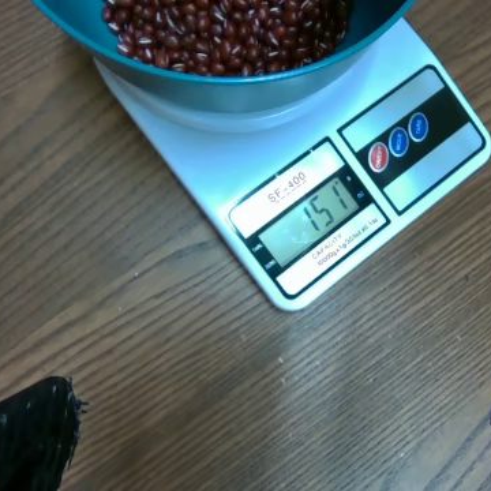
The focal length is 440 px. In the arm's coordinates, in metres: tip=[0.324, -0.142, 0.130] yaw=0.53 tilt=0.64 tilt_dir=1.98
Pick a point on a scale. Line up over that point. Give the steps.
Scale: pixel (197, 150)
Spot straight below the gripper: (269, 357)
Gap right in the picture: about -0.038 m
Gap up in the picture: about 0.103 m
Picture right, in the arm's axes = (cos(yaw), sin(yaw)) = (cos(0.53), sin(0.53)) = (0.863, 0.506)
Picture up, in the arm's axes = (-sin(yaw), cos(yaw)) = (-0.506, 0.863)
Move = gap right * picture right + gap up * picture up = -0.038 * (0.863, 0.506) + 0.103 * (-0.506, 0.863) = (-0.085, 0.070) m
Goal = tip + move = (0.324, -0.142) + (-0.085, 0.070) = (0.239, -0.072) m
Length of the move = sqrt((-0.085)^2 + 0.070^2) = 0.110 m
Already lined up (within 0.02 m)? 0.110 >= 0.02, so no
